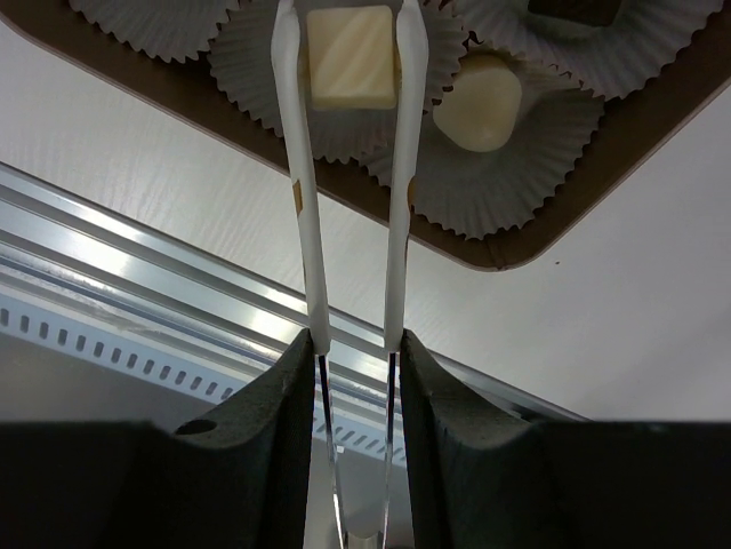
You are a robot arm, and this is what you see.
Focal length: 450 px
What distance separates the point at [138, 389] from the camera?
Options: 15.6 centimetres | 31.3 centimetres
31.3 centimetres
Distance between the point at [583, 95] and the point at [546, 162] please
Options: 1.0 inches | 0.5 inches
1.0 inches
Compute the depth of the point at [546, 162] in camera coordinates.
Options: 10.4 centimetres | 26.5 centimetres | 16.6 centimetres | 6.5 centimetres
16.6 centimetres
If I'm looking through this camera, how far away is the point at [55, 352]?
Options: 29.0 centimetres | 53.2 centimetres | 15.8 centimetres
29.0 centimetres
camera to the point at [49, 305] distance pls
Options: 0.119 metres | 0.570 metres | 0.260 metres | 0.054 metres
0.260 metres
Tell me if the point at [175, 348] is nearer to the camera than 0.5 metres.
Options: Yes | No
Yes
